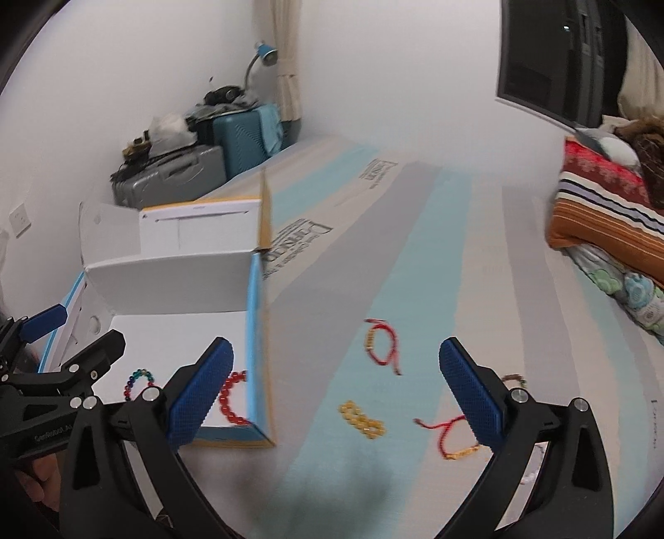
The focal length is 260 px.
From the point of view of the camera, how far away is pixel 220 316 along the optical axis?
38.4 centimetres

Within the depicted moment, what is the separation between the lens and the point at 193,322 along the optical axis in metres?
0.37

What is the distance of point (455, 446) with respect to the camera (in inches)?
9.39

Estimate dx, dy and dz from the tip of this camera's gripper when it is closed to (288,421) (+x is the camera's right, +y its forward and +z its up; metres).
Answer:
(-0.064, 0.142, -0.149)

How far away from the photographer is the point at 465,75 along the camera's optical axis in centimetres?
76.9

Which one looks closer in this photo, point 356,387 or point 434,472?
point 434,472

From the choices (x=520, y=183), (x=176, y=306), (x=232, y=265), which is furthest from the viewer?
(x=520, y=183)

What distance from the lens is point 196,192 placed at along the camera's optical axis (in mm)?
831

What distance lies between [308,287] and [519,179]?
1085mm

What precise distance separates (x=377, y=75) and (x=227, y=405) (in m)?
1.29

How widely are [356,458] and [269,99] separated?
1.44 metres

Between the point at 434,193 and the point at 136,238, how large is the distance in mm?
936

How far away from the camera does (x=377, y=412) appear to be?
28.4cm

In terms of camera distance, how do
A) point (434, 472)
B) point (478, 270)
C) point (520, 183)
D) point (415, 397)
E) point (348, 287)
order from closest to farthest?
point (434, 472), point (415, 397), point (348, 287), point (478, 270), point (520, 183)

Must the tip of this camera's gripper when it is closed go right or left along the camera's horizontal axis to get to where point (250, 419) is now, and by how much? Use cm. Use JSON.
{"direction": "left", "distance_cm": 7.3}

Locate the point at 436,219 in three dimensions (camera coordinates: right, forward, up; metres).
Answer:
(0.288, 0.713, 0.153)

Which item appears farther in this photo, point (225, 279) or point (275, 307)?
point (275, 307)

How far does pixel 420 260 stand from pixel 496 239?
31.1cm

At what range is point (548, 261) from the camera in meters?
0.59

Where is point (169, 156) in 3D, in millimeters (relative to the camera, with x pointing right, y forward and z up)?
(-633, 731, 427)

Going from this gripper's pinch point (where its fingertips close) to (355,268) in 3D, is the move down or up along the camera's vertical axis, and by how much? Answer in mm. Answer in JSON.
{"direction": "up", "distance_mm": 39}

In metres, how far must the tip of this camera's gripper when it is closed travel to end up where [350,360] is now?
0.23

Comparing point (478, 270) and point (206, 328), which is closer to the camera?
point (206, 328)

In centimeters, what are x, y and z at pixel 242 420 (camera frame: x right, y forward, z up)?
(-11.8, 25.7, -18.4)

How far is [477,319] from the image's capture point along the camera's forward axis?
0.42m

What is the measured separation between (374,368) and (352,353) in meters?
0.04

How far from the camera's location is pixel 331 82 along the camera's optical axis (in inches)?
39.76
